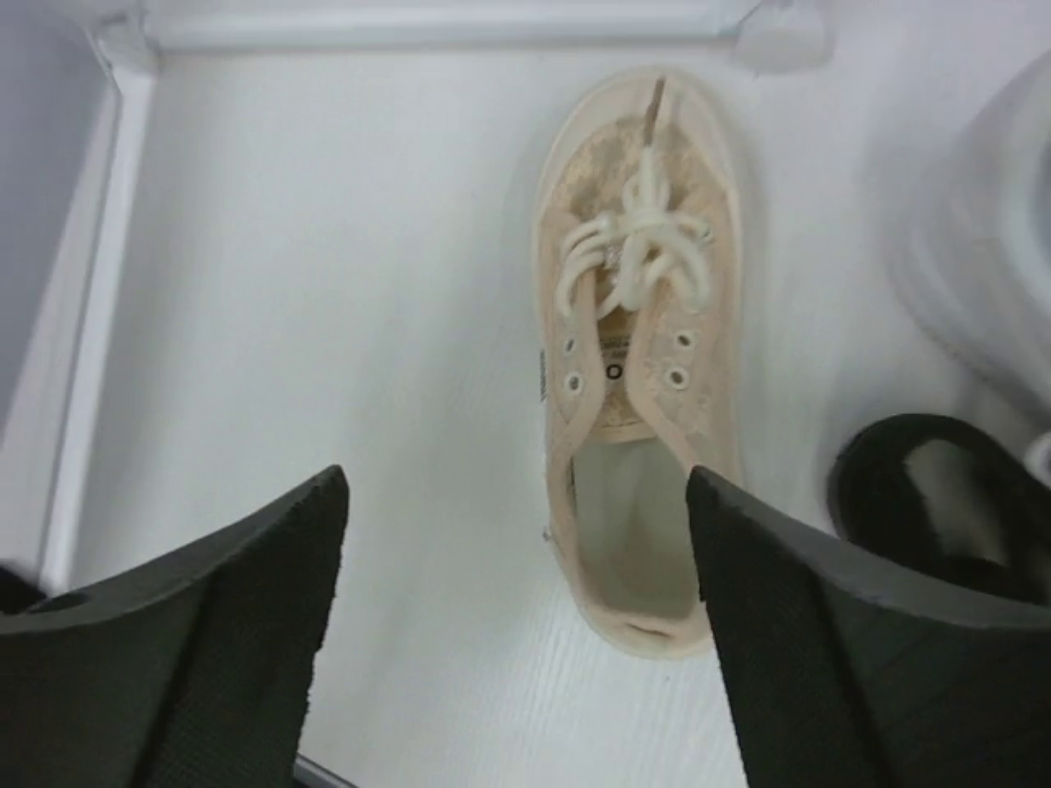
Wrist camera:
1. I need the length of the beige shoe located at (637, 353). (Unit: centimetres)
23.1 cm
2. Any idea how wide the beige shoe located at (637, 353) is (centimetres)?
7.3 cm
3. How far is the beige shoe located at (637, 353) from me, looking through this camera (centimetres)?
22.1 cm
